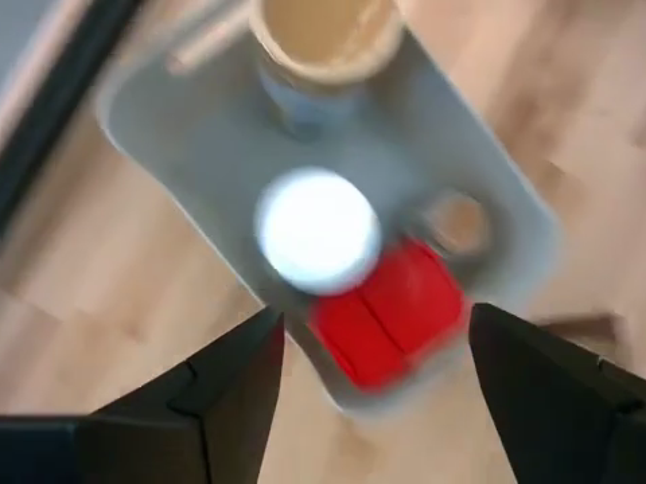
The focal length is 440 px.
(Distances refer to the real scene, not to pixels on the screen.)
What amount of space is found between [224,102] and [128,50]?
6.5 centimetres

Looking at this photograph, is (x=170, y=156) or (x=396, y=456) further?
(x=396, y=456)

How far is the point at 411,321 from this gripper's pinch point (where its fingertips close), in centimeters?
9.2

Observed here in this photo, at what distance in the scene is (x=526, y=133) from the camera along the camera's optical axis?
0.289 metres

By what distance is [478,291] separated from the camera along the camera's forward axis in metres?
0.236

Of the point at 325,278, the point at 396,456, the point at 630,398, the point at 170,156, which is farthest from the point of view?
the point at 396,456

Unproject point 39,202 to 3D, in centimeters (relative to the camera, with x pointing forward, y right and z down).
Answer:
(26.4, -16.9, -2.4)

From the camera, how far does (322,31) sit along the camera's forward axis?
0.530ft

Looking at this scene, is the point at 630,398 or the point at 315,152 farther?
the point at 315,152

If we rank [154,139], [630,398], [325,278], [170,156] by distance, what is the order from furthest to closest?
[170,156] > [154,139] > [325,278] > [630,398]

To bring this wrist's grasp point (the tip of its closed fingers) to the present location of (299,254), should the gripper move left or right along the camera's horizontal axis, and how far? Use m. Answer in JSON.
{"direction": "left", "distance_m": 0.023}

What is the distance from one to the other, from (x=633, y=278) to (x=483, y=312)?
26.8cm

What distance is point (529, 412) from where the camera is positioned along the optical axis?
3.07 inches

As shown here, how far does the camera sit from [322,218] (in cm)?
16.7

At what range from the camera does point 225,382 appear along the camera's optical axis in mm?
68

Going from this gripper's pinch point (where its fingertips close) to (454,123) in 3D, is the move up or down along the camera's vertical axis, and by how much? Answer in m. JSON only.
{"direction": "up", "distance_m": 0.080}

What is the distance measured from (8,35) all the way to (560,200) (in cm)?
35.7

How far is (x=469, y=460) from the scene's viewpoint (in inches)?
11.33

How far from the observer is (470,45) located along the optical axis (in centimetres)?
28.5

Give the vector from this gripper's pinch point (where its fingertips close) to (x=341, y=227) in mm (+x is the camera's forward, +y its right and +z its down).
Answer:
(59, -7, -26)

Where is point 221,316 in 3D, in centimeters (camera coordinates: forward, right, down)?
(27.4, -6.3, 4.7)

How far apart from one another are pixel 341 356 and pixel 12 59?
0.826ft

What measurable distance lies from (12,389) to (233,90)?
0.223 metres

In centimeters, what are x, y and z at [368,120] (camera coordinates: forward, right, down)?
(27.4, 2.9, -7.7)

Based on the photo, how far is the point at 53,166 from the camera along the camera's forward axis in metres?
0.265

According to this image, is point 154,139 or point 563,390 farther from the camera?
point 154,139

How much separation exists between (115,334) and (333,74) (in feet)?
0.676
